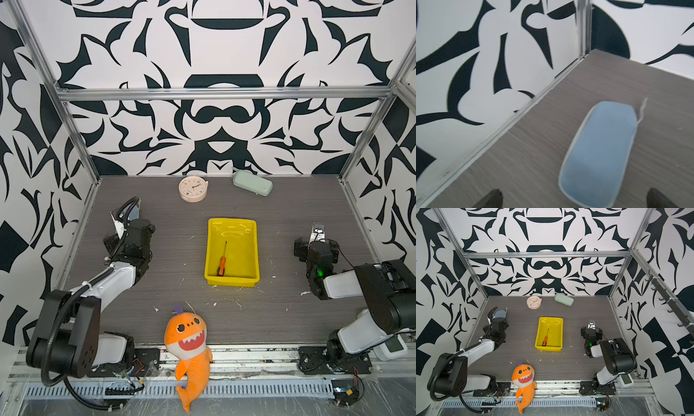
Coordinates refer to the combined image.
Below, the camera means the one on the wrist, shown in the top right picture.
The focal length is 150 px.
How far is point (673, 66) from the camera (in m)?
0.39
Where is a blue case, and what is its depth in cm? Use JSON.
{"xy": [599, 157], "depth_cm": 20.7}
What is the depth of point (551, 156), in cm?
25.6
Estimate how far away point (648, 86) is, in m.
0.36
